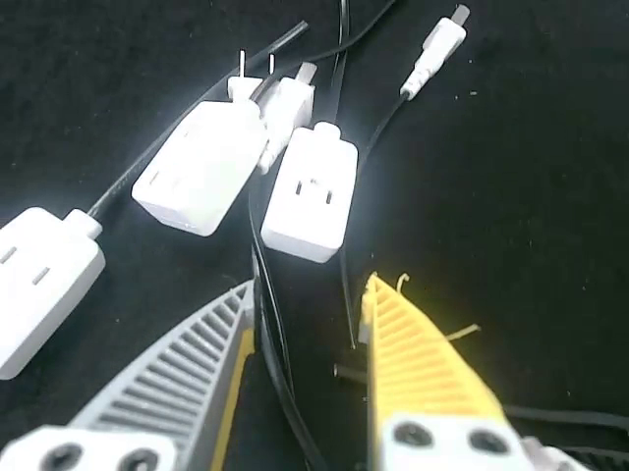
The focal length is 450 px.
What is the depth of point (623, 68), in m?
0.28
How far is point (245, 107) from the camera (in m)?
0.17
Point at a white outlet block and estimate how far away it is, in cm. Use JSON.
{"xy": [310, 191], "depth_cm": 17.1}
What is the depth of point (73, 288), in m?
0.15
